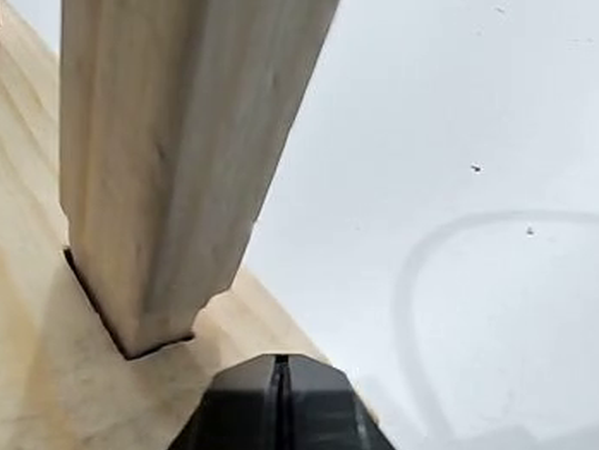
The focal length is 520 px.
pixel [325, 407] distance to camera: 7.1 cm.
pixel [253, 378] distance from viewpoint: 7.7 cm.
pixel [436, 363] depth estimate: 12.6 cm.
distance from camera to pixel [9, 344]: 9.9 cm.
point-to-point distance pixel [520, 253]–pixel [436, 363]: 5.4 cm.
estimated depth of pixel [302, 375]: 7.8 cm.
